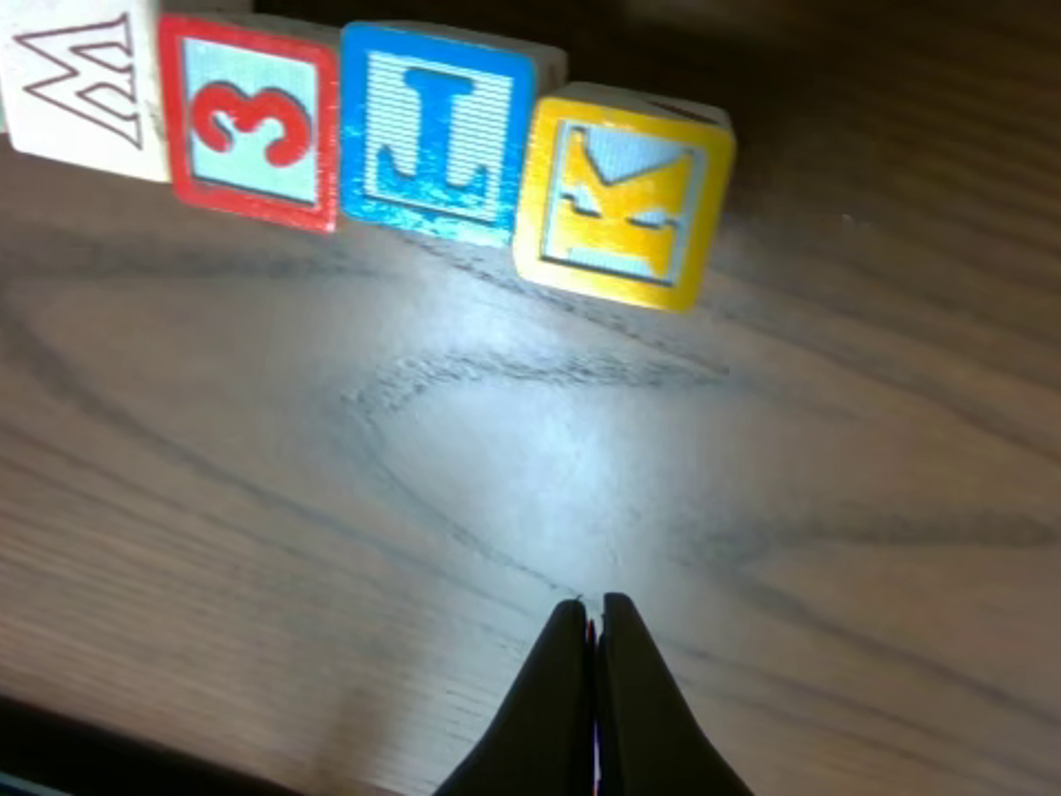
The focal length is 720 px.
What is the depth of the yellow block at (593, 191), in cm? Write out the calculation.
Physical size: about 3.0 cm
Edge pixels: (524, 178), (719, 215)
Size in pixels = sqrt((719 - 524)^2 + (215 - 178)^2) = 198 px
Distance = focal length * physical size / size in pixels = 720 * 3.0 / 198 = 10.9 cm
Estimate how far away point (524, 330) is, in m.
0.154
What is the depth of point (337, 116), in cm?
11.0
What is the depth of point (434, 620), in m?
0.197
